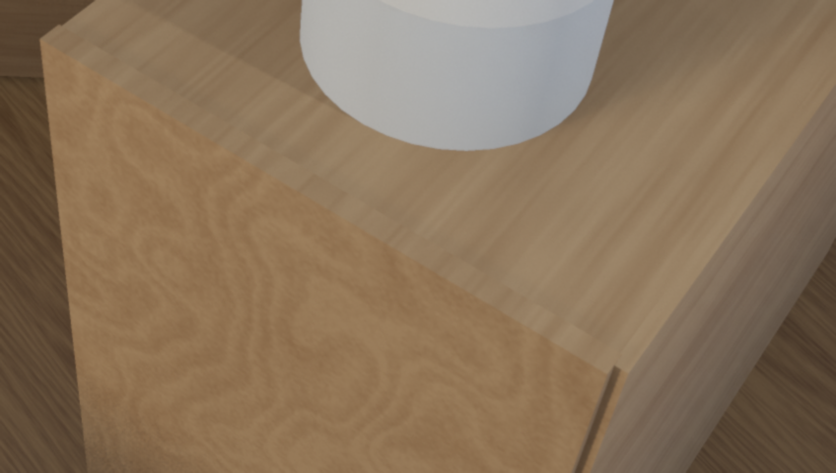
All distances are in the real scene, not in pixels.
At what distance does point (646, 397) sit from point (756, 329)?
0.786 feet

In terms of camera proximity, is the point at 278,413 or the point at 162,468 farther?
the point at 162,468

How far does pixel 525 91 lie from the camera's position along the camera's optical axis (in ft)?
1.155

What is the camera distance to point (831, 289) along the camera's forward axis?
760 millimetres

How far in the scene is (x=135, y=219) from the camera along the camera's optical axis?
1.309 feet

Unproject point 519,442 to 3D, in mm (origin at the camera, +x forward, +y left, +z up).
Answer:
(361, -24, -50)

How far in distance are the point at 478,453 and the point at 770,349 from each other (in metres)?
0.389

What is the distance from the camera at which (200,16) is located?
0.383 m

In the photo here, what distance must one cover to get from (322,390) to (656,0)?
138 mm

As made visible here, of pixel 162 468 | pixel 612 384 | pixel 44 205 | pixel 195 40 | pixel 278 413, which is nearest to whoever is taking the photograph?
pixel 612 384

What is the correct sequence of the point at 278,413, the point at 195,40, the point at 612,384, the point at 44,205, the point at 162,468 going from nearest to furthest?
the point at 612,384 < the point at 195,40 < the point at 278,413 < the point at 162,468 < the point at 44,205

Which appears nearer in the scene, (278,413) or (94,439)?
(278,413)

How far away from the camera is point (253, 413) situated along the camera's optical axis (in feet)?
1.409

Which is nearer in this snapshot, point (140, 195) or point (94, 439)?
point (140, 195)

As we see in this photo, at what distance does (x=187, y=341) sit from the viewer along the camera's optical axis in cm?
42.5

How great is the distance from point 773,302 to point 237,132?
31.9 centimetres

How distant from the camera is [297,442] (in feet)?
1.397

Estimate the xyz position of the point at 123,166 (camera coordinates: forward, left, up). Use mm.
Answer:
(385, 75, 18)

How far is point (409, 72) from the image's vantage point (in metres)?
0.346

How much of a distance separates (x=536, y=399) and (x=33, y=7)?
48.5 centimetres

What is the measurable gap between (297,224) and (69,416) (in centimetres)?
34.2

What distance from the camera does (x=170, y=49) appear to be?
37.4 centimetres

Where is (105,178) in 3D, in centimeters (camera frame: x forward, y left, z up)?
(39.4, 8.2, 1.5)
